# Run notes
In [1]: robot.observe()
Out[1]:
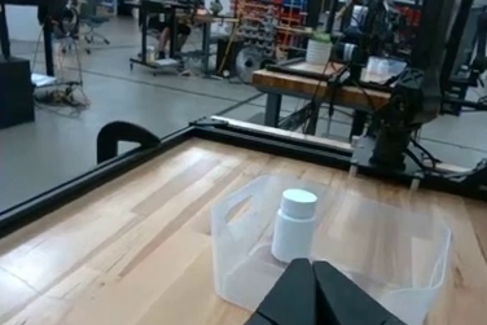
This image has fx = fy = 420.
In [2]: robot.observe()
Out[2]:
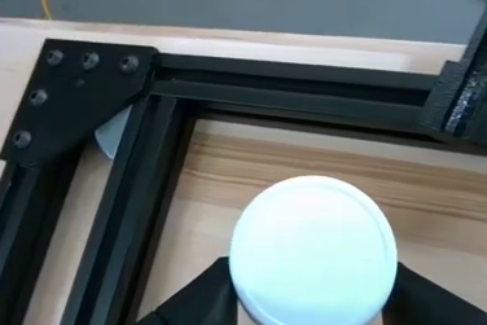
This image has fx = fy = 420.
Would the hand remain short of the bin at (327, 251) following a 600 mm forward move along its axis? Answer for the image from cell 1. no
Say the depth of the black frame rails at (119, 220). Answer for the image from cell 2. That's 169 mm.
